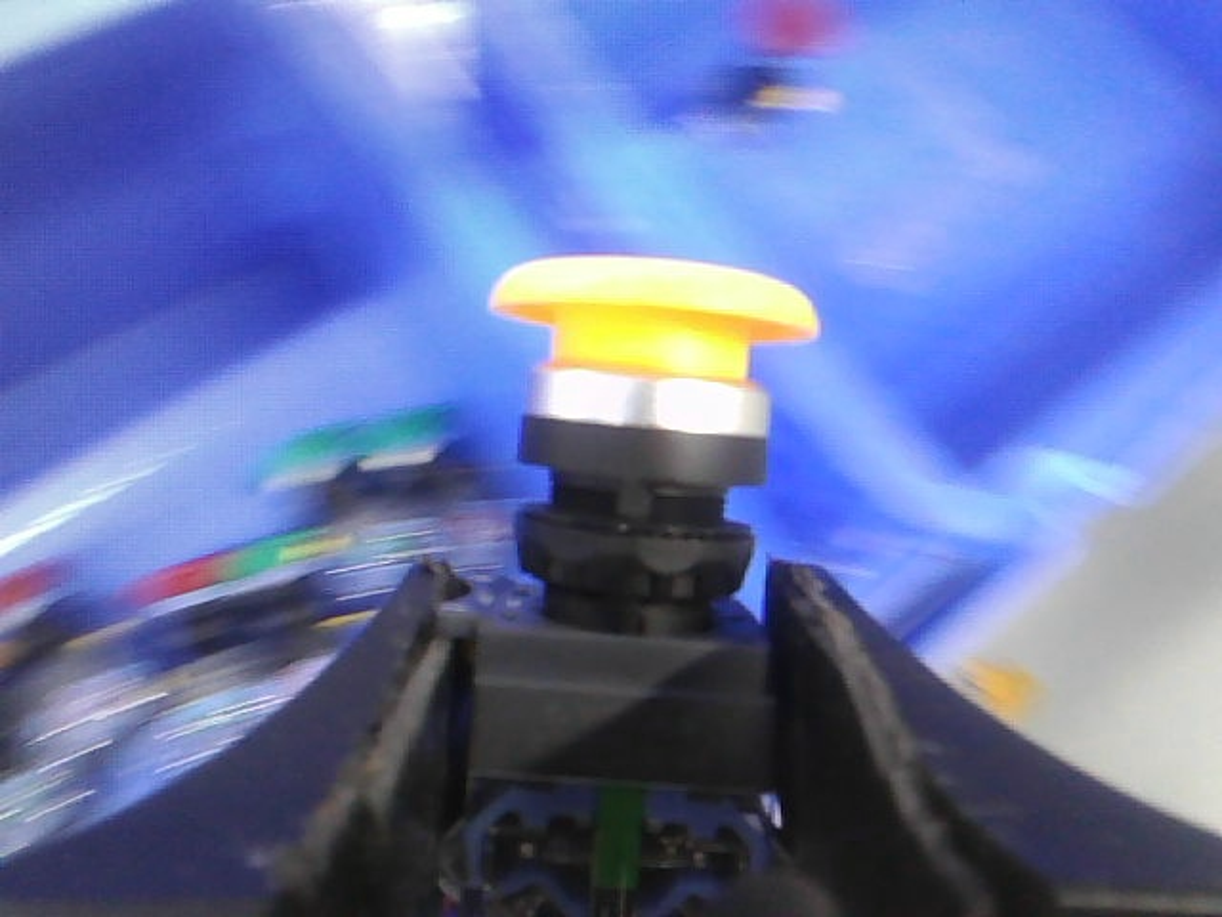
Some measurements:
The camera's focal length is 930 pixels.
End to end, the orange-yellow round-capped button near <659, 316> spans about 0.04 m.
